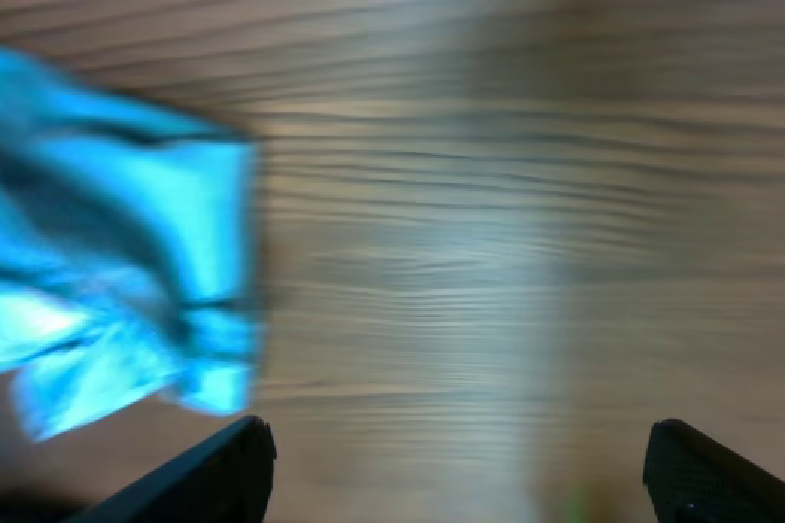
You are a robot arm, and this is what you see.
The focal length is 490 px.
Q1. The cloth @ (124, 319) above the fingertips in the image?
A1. Yes.

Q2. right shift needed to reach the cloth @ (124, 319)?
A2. No.

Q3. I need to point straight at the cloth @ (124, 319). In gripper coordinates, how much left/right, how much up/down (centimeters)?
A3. Shift 16.0cm to the left and 4.7cm down.

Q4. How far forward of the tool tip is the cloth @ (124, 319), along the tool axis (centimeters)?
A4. Close to 12.4cm.

